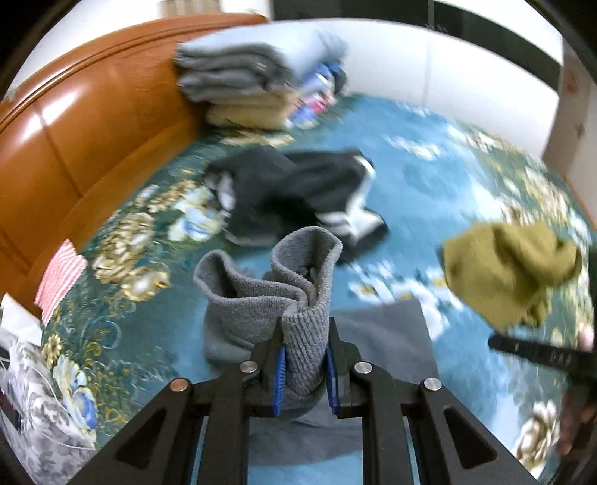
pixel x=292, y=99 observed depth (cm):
62.3
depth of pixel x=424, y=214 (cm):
42.4
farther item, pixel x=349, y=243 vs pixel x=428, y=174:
pixel x=428, y=174
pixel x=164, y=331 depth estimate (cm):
30.9
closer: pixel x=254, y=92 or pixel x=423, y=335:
pixel x=423, y=335
